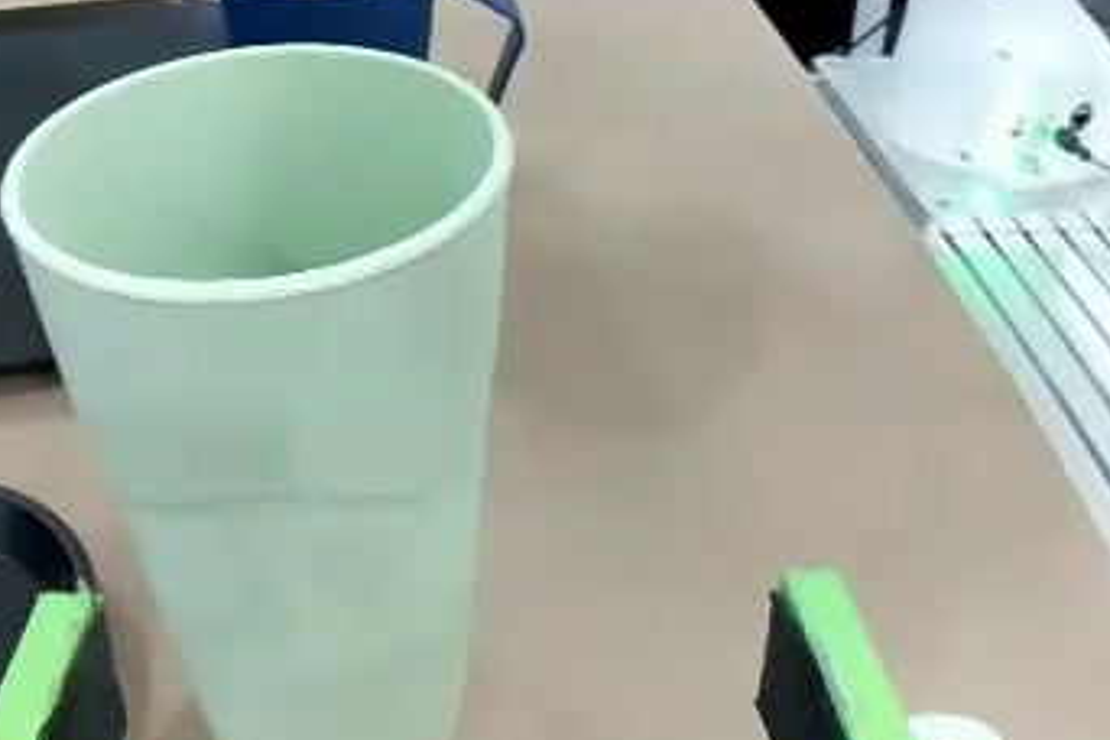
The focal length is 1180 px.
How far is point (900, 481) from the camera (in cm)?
34.8
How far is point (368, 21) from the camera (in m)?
0.382
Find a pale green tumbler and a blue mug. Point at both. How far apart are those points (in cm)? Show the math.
Pale green tumbler: at (258, 235), depth ≈ 24.9 cm
Blue mug: at (381, 11), depth ≈ 38.2 cm
Difference in the image plane ≈ 8.3 cm
Depth difference = 38.2 - 24.9 = 13.3 cm
Straight-line distance = √(difference in the image plane² + depth difference²) = √(8.3² + 13.3²) = 15.7 cm
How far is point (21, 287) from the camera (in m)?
0.443
